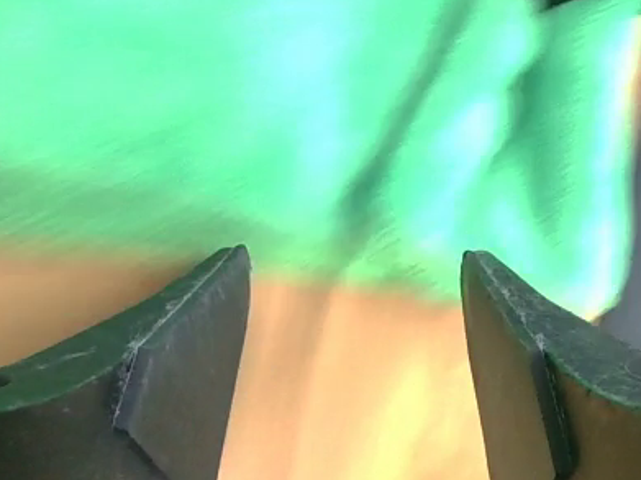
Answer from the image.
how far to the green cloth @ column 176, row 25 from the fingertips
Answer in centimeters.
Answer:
6.6 cm
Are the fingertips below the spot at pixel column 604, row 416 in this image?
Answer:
no
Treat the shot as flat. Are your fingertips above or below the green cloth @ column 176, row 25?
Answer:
below
